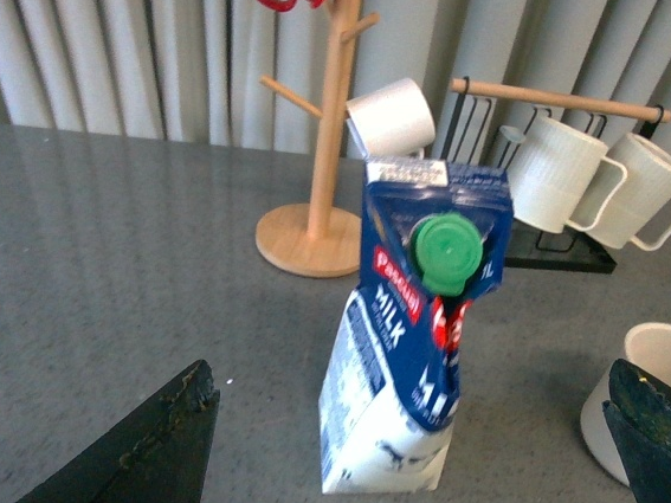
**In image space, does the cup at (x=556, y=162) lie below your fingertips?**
no

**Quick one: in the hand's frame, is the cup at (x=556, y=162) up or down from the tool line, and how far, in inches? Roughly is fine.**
down 3 inches

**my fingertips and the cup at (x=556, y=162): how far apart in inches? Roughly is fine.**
16 inches

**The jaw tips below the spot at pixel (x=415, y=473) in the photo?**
no

